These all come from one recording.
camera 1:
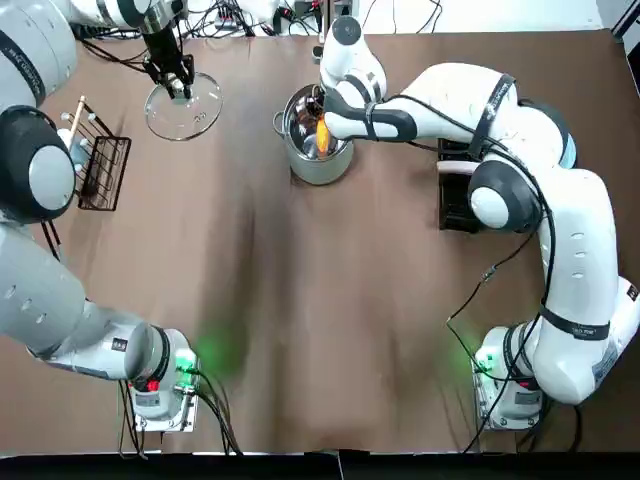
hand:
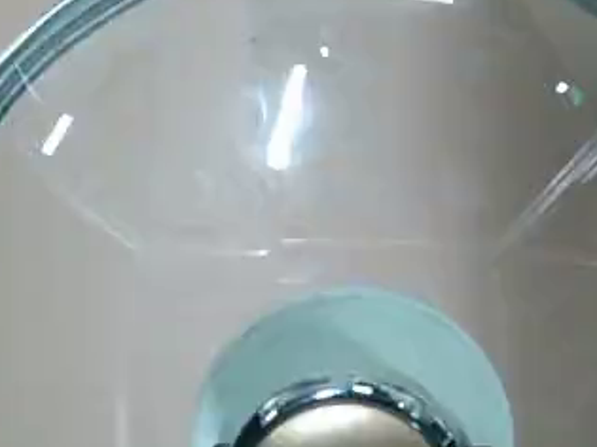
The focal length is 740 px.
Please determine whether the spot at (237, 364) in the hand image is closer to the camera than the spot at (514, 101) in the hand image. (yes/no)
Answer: Yes.
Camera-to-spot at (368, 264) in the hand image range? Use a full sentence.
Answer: Relative to the camera, the spot at (368, 264) in the hand image sits at a depth of 0.415 m.
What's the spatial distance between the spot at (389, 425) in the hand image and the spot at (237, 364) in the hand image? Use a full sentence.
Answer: The segment joining the spot at (389, 425) in the hand image and the spot at (237, 364) in the hand image has a length of 0.043 m.
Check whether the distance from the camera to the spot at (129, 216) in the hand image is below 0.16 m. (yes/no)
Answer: No.
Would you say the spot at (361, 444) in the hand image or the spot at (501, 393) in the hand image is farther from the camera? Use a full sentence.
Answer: Of the spot at (361, 444) in the hand image and the spot at (501, 393) in the hand image, the one with the larger depth is the spot at (501, 393) in the hand image.
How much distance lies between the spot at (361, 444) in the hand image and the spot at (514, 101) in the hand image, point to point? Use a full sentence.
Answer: Taking depth into account, the spot at (361, 444) in the hand image and the spot at (514, 101) in the hand image are 0.270 m apart.
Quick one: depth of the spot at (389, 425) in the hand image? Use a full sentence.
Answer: By my estimate, the spot at (389, 425) in the hand image is 0.135 m from the camera.
